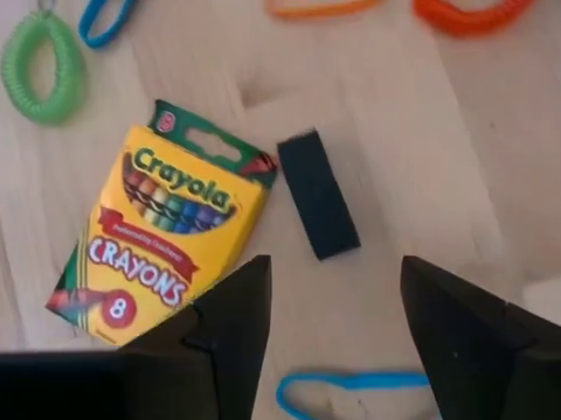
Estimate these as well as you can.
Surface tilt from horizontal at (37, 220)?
~0 deg
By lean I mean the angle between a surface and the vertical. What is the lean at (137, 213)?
~88 deg
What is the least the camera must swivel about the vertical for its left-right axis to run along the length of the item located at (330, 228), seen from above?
~69 deg
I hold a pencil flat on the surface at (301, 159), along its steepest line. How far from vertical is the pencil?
~86 deg
